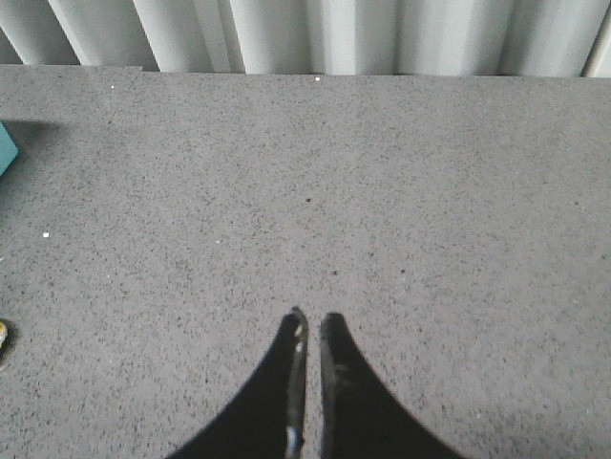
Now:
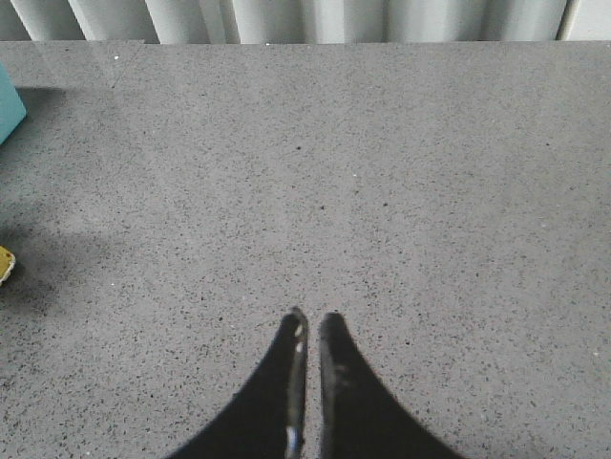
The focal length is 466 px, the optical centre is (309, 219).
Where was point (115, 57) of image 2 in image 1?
[112, 87]
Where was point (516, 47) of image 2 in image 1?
[540, 84]
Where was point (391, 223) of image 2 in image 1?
[410, 294]
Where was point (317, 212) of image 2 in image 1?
[329, 279]
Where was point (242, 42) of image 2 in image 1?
[247, 71]
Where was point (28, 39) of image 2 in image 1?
[18, 63]
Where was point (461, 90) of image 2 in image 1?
[481, 134]
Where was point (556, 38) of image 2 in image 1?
[582, 74]
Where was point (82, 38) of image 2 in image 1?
[76, 63]
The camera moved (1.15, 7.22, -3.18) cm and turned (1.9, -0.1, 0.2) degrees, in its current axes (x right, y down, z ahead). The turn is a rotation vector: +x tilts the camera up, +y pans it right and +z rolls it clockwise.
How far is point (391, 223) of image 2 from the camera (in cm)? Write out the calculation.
Same point in image 1: (410, 294)
Lens distortion: small
With the camera's turn undone = (410, 294) rotated by (-1.9, 0.1, -0.2) degrees = (412, 310)
Parallax in y = 310 - 223 = 87 px
Pixels from centre = 310 - 219 = 91 px
Depth = (focal length · move down - pixels from centre · move ahead) / parallax = (466 · 7.22 - 91 · (-3.18)) / 87 = (3364.52 - (-289.38)) / 87 = 3653.9 / 87 = 42.0 cm
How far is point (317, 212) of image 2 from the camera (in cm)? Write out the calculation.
Same point in image 1: (329, 279)
Lens distortion: small
With the camera's turn undone = (329, 279) rotated by (-1.9, 0.1, -0.2) degrees = (330, 295)
Parallax in y = 295 - 212 = 83 px
Pixels from centre = 295 - 219 = 76 px
Depth = (focal length · move down - pixels from centre · move ahead) / parallax = (466 · 7.22 - 76 · (-3.18)) / 83 = (3364.52 - (-241.68)) / 83 = 3606.2 / 83 = 43.4 cm
